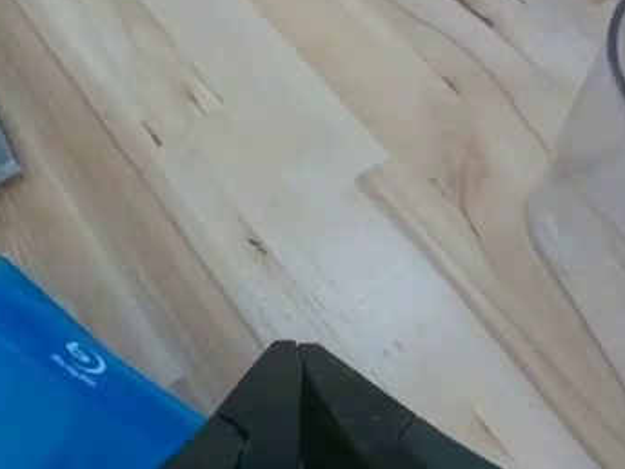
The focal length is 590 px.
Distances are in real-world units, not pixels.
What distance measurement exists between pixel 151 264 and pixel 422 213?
12.2 centimetres

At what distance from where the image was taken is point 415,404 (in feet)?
0.79

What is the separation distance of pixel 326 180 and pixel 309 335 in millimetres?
71

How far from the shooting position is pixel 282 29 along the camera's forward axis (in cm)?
30.4

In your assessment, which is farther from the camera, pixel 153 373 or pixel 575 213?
pixel 575 213

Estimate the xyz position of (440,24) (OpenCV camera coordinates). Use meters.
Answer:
(0.061, -0.102, 0.302)

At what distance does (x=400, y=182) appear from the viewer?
0.27 m

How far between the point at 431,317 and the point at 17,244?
0.628 feet

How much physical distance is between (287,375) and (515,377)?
18.0 cm

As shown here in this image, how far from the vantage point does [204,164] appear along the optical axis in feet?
0.92

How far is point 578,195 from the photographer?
0.884 feet

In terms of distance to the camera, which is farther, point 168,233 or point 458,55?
point 458,55

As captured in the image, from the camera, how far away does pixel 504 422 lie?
237 mm

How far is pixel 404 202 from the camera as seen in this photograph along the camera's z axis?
27.0 centimetres

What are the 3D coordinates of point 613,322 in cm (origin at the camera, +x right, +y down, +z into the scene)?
(11.9, 3.6, 25.0)

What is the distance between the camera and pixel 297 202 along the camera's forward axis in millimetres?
271

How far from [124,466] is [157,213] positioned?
117 mm

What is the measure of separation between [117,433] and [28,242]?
11.5 centimetres

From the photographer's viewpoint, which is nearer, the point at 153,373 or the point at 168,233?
the point at 153,373

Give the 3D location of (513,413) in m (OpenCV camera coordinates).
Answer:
(0.077, 0.070, 0.238)

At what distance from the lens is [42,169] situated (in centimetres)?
28.0

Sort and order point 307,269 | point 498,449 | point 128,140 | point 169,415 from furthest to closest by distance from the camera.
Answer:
point 128,140 > point 307,269 > point 498,449 > point 169,415

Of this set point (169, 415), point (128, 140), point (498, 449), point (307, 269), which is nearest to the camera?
point (169, 415)
